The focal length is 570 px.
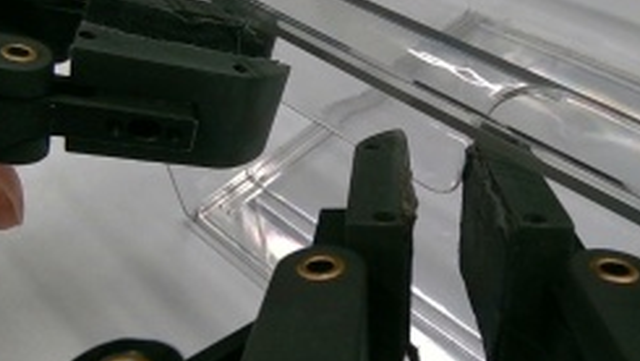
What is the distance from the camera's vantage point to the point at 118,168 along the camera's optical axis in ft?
0.805

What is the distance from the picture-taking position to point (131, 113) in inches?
4.22

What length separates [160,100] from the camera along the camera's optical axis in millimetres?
111

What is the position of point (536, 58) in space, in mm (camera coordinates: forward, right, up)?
(271, 108, 61)

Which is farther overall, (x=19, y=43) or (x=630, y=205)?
(x=19, y=43)

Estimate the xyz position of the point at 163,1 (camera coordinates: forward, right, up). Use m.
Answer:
(0.125, -0.033, 0.038)

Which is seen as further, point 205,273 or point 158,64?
point 205,273

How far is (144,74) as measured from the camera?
0.107 metres

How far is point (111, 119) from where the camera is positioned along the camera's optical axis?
0.357 ft

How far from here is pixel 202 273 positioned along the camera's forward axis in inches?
8.12

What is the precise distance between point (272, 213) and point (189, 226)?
0.031 metres

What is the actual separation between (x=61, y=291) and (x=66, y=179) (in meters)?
0.056

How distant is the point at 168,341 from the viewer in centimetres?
19.0

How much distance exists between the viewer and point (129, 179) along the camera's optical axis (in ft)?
0.791

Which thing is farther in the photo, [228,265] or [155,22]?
[228,265]

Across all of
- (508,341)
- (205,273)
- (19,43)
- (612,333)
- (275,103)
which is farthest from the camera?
(205,273)

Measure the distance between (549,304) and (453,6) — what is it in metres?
0.247

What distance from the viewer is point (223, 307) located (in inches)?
7.73

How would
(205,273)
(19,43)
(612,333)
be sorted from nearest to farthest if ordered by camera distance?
(612,333) < (19,43) < (205,273)

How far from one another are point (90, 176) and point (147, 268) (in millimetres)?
57

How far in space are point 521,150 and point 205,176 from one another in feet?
0.537

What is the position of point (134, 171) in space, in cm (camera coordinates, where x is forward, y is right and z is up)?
(24.4, -7.5, 0.4)
